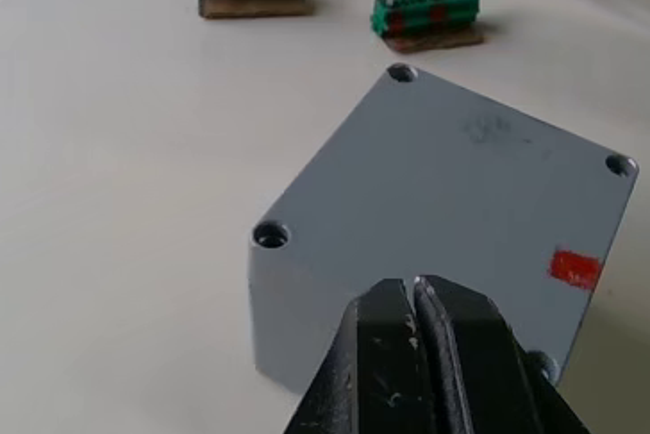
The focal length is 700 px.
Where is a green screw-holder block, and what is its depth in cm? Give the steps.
Location: (441, 8)
Opposite edges: (372, 20), (480, 2)
Apparent span = sqrt((480 - 372)^2 + (20 - 2)^2) = 109 px
True span ≈ 4.5 cm
Depth = focal length * true span / apparent span = 700 * 4.5 / 109 = 28.9 cm
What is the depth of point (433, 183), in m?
0.17
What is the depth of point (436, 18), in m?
0.28
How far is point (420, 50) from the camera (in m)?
0.28
